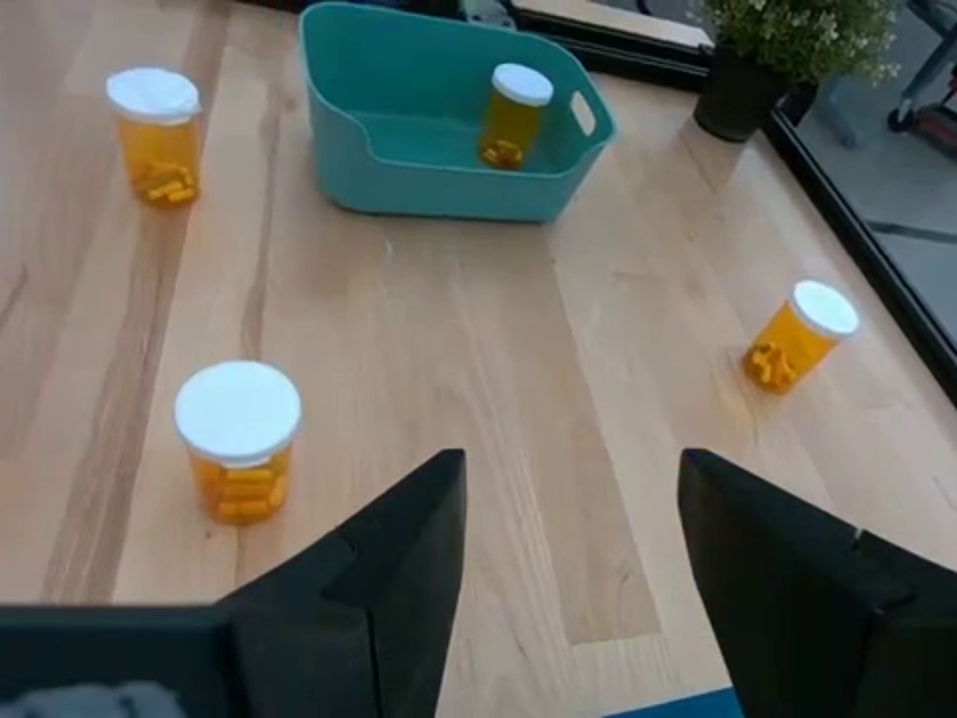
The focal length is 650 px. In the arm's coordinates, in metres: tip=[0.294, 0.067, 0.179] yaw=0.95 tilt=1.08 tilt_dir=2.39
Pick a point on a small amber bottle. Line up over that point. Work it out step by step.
Small amber bottle: pixel (521, 90)
Spot straight below the gripper: below the image
Offset right in the image ≈ 0.028 m
Offset up in the image ≈ 0.382 m
Image right, in the arm's axes = (cos(yaw), sin(yaw)) = (cos(0.95), sin(0.95)) = (0.582, 0.813)
Image up, in the arm's axes = (-sin(yaw), cos(yaw)) = (-0.813, 0.582)
Move = offset right × image right + offset up × image up = 0.028 × (0.582, 0.813) + 0.382 × (-0.813, 0.582) = (-0.294, 0.245) m
Target = tip + move = (0.294, 0.067) + (-0.294, 0.245) = (0.000, 0.312) m
Distance to move = √((-0.294)² + 0.245²) = 0.383 m
Lined up before moving (within 0.02 m)? 0.383 ≥ 0.02, so no
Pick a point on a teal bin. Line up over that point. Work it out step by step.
Teal bin: pixel (401, 66)
Spot straight below the gripper: below the image
Offset right in the image ≈ -0.059 m
Offset up in the image ≈ 0.418 m
Image right, in the arm's axes = (cos(yaw), sin(yaw)) = (cos(0.95), sin(0.95)) = (0.582, 0.813)
Image up, in the arm's axes = (-sin(yaw), cos(yaw)) = (-0.813, 0.582)
Move = offset right × image right + offset up × image up = -0.059 × (0.582, 0.813) + 0.418 × (-0.813, 0.582) = (-0.374, 0.195) m
Target = tip + move = (0.294, 0.067) + (-0.374, 0.195) = (-0.080, 0.262) m
Distance to move = √((-0.374)² + 0.195²) = 0.422 m
Lined up before moving (within 0.02 m)? 0.422 ≥ 0.02, so no
